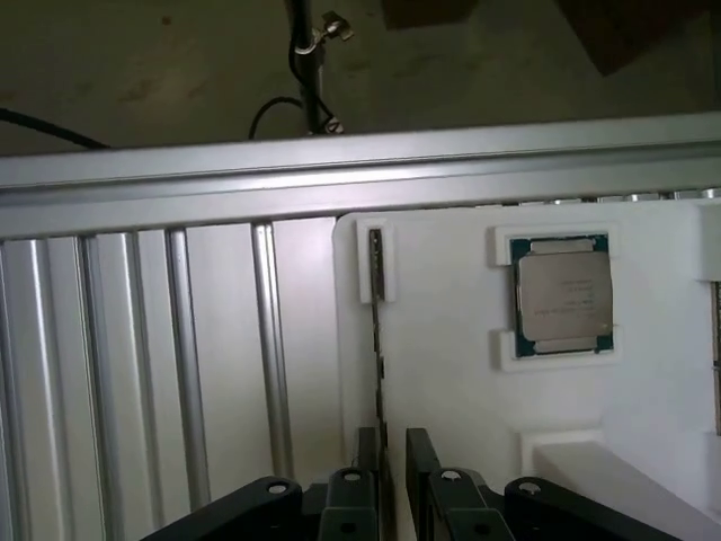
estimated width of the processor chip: 4cm
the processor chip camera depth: 19cm
